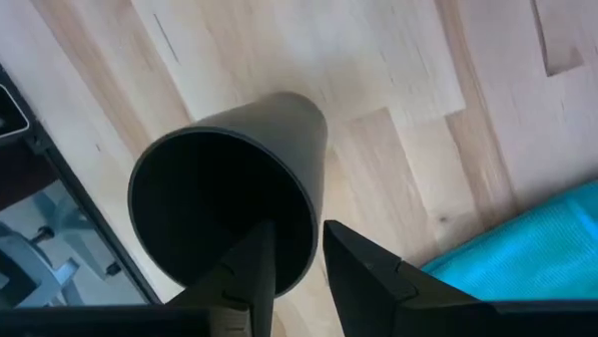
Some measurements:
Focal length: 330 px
Right or left: which direction should I push the teal folded cloth located at (528,249) to close its gap with the photo's centre line?
left
Suppose the teal folded cloth located at (528,249) gets nudged to the right in the picture; would it end up more centred?
no
